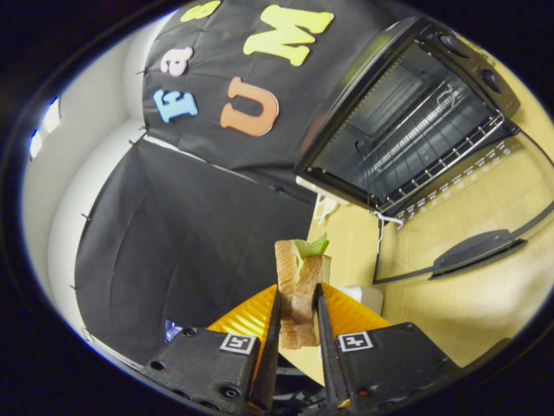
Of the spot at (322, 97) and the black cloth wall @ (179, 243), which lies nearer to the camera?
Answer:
spot at (322, 97)
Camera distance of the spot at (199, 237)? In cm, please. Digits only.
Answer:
99.3
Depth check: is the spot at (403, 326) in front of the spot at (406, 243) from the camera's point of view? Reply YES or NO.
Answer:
YES.
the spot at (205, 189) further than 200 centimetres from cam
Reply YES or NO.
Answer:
NO.
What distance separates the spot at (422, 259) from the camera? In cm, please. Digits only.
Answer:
16.3
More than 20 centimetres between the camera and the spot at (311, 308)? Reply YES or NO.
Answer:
NO.
